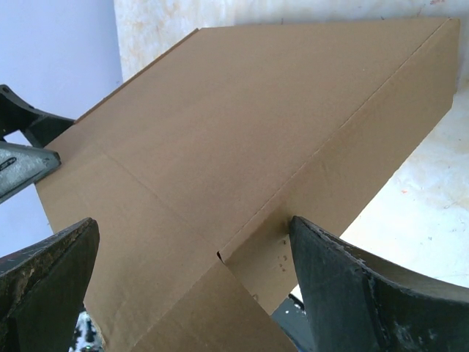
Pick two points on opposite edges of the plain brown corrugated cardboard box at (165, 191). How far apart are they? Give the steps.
Actual size: about 23.4 cm
Edges: (41, 197), (384, 183)
Apparent size = sqrt((384 - 41)^2 + (197 - 183)^2) = 343 px
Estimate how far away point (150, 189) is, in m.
0.182
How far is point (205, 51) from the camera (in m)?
0.303
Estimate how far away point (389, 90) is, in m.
0.158
